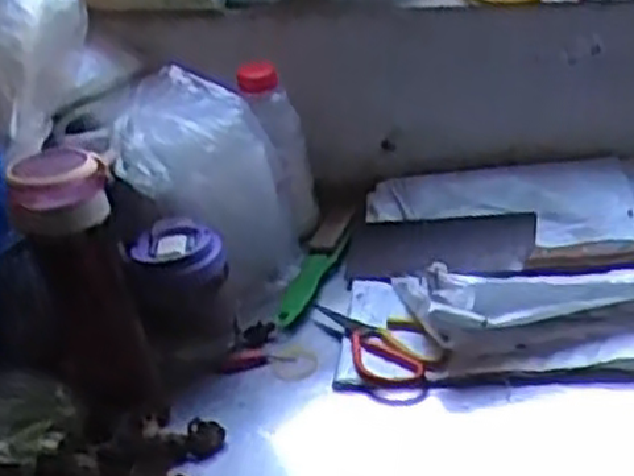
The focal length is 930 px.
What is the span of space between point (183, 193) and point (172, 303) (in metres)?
0.106

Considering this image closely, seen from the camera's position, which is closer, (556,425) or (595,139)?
(556,425)

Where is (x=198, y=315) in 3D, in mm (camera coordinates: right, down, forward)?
(-105, 76, 948)

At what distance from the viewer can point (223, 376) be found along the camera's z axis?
3.143 ft

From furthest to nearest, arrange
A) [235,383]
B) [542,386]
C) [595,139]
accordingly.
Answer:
[595,139], [235,383], [542,386]

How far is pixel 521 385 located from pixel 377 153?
0.401 metres

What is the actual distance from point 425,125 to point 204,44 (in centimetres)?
25.9

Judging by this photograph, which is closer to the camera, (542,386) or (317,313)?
(542,386)

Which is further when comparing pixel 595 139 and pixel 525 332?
pixel 595 139

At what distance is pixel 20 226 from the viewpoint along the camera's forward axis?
2.793ft

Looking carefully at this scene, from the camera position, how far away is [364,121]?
3.827 ft

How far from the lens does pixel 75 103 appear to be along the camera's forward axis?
1045 mm

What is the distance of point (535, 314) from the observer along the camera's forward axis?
0.865 metres

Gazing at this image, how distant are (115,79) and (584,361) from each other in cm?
53.8

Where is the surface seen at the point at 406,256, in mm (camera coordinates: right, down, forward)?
(99, 20, 1032)

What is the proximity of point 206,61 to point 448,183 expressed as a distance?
29.5 cm

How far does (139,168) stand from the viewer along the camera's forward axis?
936mm

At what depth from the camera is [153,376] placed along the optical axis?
955 mm

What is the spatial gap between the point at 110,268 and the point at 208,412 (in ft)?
0.503

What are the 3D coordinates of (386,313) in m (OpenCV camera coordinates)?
(0.073, 0.077, 0.969)

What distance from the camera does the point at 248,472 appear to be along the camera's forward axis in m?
0.854

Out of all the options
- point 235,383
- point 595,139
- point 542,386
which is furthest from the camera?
point 595,139

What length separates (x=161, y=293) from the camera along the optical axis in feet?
3.044
